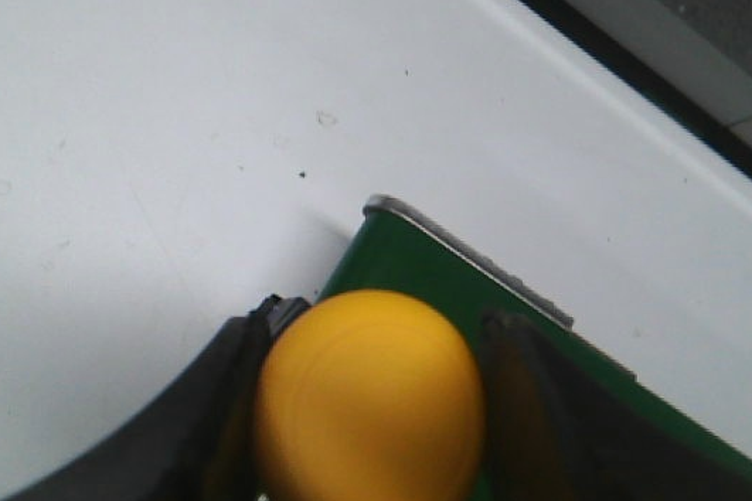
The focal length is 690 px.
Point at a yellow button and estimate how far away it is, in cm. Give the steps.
Location: (370, 422)
Endpoints: (255, 423), (483, 423)
Span in the image = 483 - 255 = 228 px
True span ≈ 3.6 cm
Distance from the camera = focal length · true span / span in the image = 690 · 3.6 / 228 = 10.9 cm
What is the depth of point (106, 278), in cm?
25.7
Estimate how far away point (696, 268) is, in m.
0.361
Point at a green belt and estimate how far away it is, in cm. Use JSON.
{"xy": [405, 258], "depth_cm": 23.1}
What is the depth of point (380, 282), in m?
0.227
